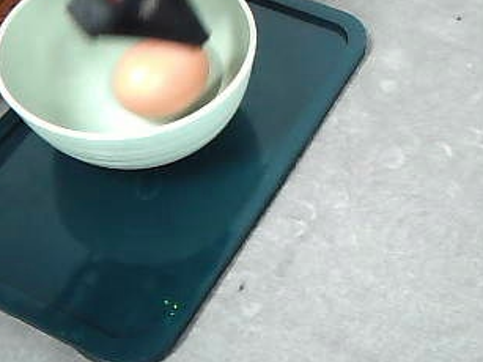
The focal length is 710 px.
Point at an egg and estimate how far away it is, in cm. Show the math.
Pixel: (161, 76)
Edges: (116, 71), (205, 89)
Apparent span = √((205 - 116)² + (89 - 71)²) = 91 px
True span ≈ 4.7 cm
Depth = focal length × true span / apparent span = 710 × 4.7 / 91 = 36.7 cm
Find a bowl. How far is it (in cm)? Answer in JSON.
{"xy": [52, 71], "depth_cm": 39.0}
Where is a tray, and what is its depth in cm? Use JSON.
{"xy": [106, 257], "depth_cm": 36.5}
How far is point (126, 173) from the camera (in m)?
0.394
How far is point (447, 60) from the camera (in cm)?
44.5
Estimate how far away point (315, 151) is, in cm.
40.6
